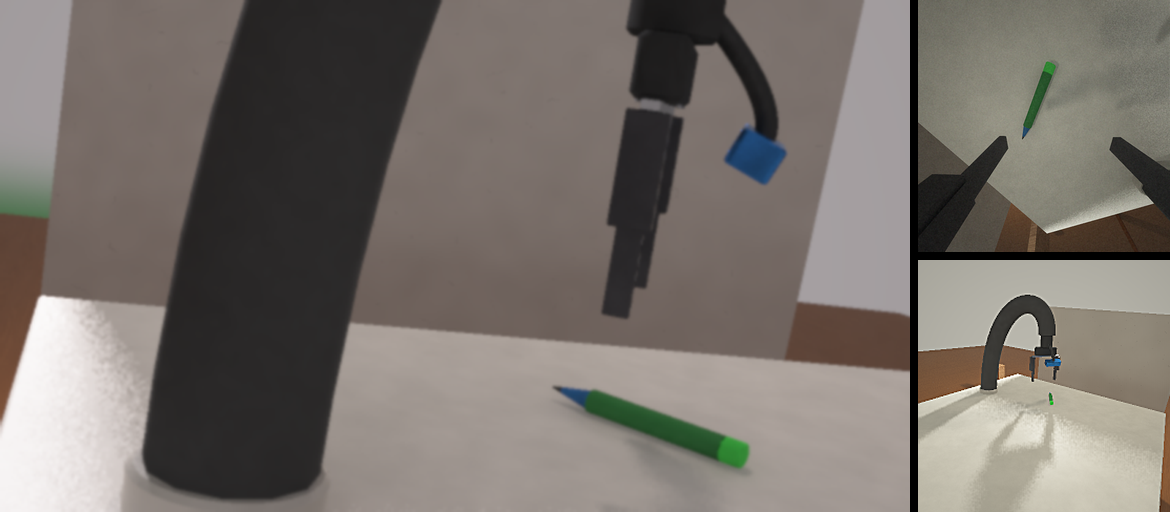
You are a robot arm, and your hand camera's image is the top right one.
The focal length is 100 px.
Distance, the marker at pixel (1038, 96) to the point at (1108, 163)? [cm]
~21.2 cm
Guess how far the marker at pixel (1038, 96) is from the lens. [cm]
~15.7 cm
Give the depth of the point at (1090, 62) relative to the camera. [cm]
~15.0 cm
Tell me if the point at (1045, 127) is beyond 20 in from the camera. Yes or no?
no
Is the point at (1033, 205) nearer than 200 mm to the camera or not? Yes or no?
no
